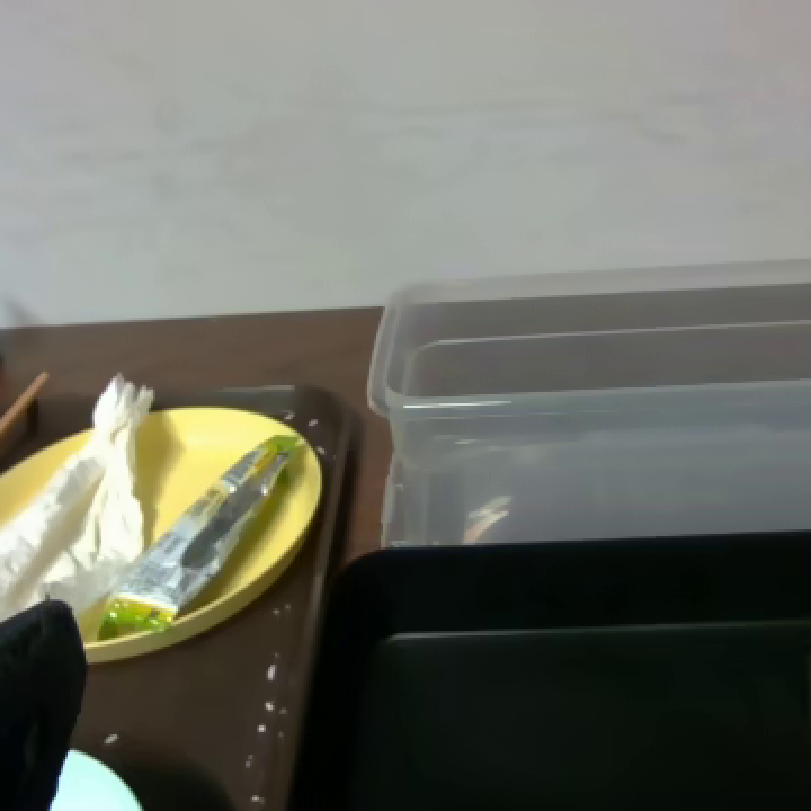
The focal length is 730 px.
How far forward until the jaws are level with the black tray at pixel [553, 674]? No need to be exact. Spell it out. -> Fourteen centimetres
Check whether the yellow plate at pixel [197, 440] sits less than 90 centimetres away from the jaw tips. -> Yes
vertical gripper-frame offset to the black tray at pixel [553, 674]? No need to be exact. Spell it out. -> Fourteen centimetres down
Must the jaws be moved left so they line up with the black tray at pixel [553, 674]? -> No
